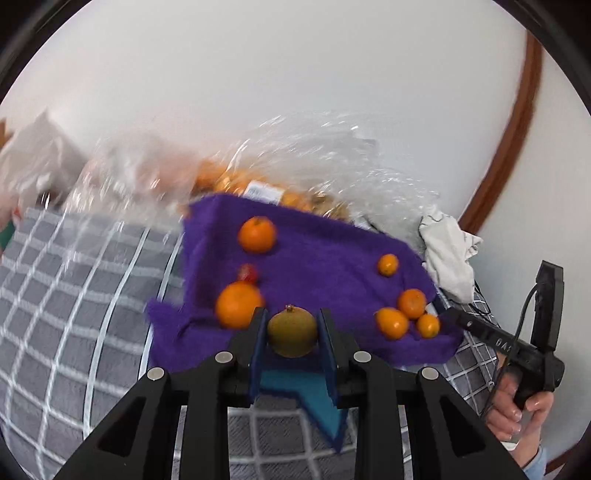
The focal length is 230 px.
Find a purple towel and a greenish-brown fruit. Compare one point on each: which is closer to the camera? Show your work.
Purple towel: pixel (325, 266), depth ~ 29.6 cm
Greenish-brown fruit: pixel (293, 331), depth ~ 10.5 cm
Comparison: 10.5 < 29.6
Closer to the camera: greenish-brown fruit
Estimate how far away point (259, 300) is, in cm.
18.6
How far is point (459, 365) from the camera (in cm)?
23.3
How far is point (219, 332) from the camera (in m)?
0.14
